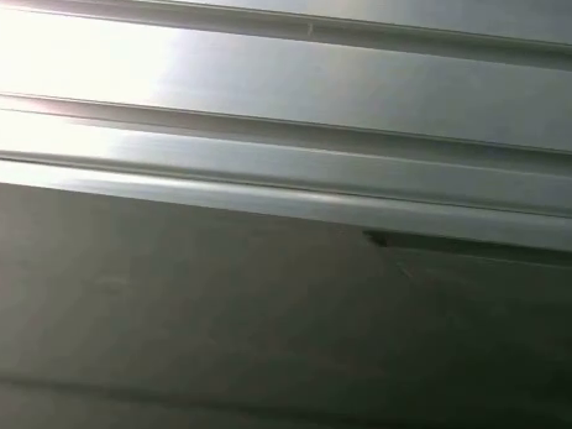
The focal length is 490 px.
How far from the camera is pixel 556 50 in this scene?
0.185 metres

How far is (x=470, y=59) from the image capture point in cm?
19.4

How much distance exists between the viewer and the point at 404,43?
0.632 feet

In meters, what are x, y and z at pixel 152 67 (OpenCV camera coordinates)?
(-0.057, -0.063, 0.214)

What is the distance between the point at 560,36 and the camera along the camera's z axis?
7.09 inches

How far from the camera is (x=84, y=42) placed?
0.706ft

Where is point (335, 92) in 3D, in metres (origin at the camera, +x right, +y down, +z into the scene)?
(0.021, -0.052, 0.209)

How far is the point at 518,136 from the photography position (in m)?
0.206

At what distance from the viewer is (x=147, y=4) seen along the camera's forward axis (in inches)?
7.75

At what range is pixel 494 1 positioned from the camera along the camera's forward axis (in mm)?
181

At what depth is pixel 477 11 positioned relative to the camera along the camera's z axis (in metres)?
0.182

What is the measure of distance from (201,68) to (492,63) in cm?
12.2

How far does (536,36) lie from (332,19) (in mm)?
79

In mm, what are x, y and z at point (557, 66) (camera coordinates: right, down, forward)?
(111, -61, 190)
